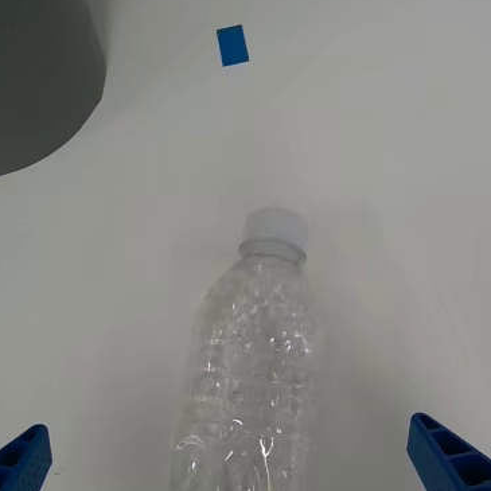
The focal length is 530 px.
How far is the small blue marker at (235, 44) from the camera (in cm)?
38.2
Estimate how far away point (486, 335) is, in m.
0.26
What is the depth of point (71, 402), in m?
0.28
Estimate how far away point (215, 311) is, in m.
0.24
